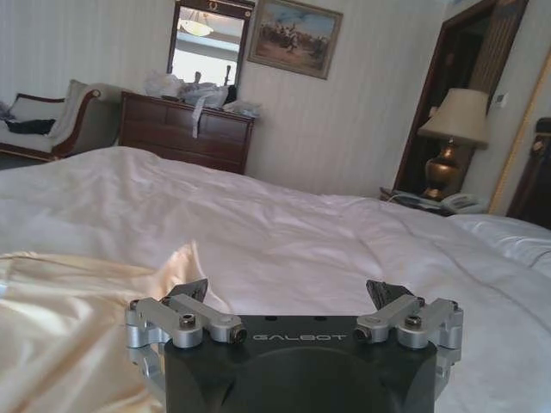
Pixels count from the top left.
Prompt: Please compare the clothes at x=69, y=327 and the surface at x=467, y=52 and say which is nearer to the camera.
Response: the clothes at x=69, y=327

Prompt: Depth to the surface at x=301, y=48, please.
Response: 3.3 meters

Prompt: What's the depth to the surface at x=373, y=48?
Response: 3.3 meters

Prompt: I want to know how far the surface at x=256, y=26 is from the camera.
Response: 3.2 meters

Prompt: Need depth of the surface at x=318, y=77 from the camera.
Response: 3.4 meters

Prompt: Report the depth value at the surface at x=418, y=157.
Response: 3.4 meters

